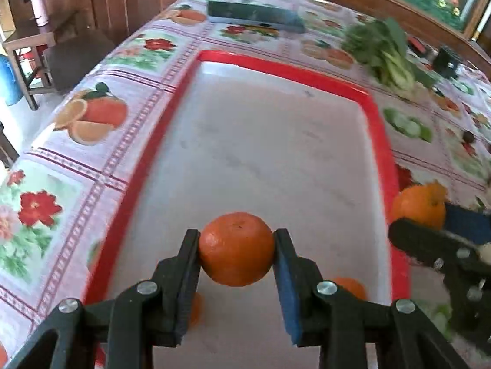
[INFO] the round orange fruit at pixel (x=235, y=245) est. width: 3 cm
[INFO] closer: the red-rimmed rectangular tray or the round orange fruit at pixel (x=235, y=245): the round orange fruit
